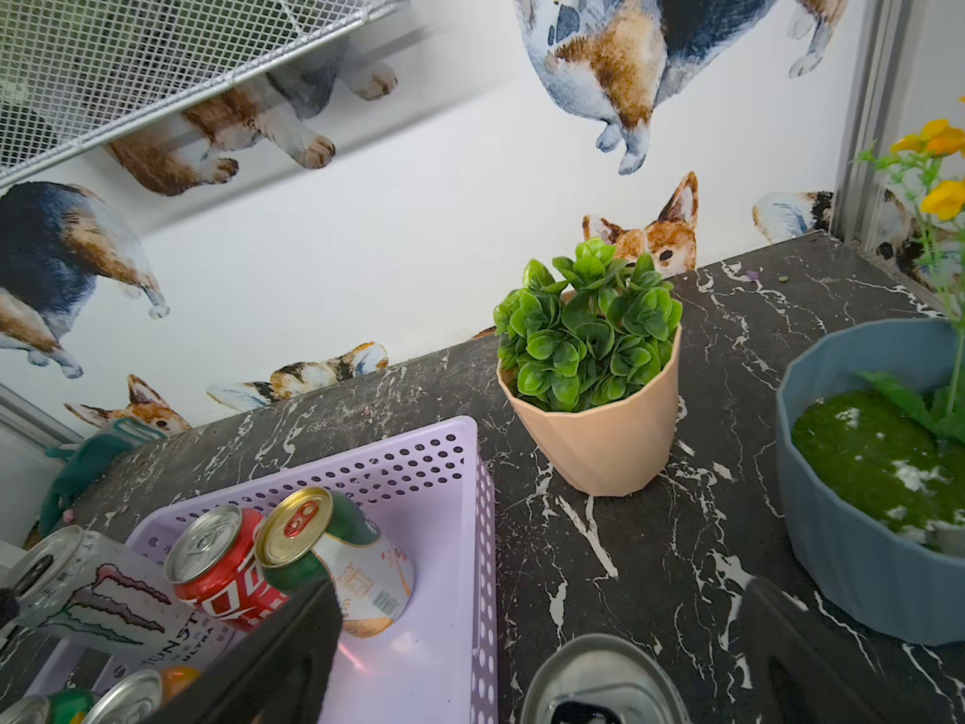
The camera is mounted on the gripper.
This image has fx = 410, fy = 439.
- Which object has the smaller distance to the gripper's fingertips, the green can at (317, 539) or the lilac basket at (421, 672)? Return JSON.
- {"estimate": "green can"}
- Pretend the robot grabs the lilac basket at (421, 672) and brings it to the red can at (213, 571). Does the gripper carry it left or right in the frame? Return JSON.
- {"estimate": "left"}
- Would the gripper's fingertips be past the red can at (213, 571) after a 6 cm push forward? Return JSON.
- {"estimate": false}
